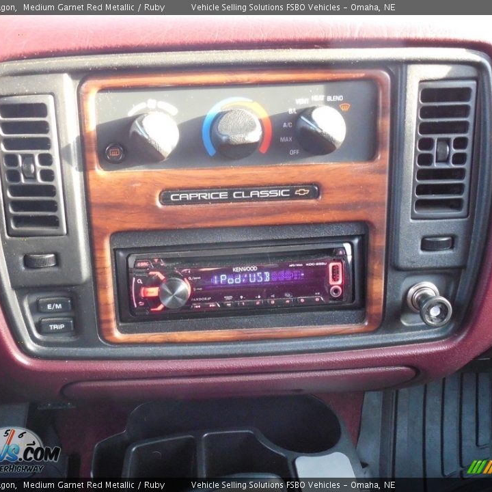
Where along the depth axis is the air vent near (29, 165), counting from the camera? I'd say 681 mm.
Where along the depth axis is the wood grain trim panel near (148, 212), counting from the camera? I'd say 698 mm.
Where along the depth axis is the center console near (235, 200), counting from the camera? I'd say 700 mm.
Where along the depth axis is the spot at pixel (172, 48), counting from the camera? I'd say 668 mm.
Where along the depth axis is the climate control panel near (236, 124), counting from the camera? I'd say 669 mm.
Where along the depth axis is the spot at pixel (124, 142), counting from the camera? I'd say 685 mm.
